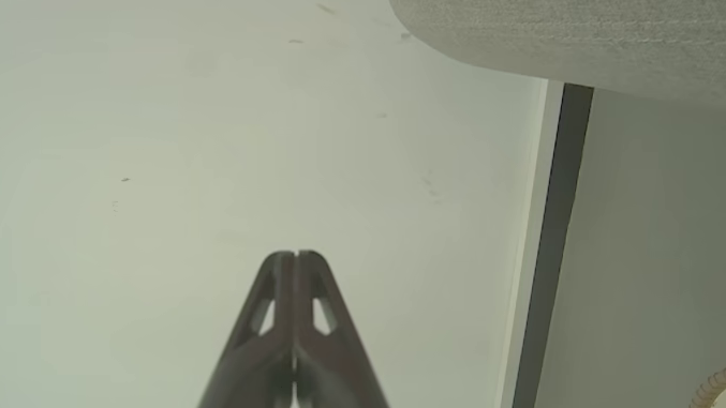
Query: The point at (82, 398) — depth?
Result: 68.5 cm
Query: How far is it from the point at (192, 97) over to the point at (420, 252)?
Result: 35.3 cm
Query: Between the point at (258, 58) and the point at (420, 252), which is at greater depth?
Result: the point at (420, 252)
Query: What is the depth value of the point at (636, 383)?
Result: 66.2 cm
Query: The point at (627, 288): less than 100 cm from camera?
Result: yes
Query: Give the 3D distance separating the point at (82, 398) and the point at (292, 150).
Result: 45.6 cm
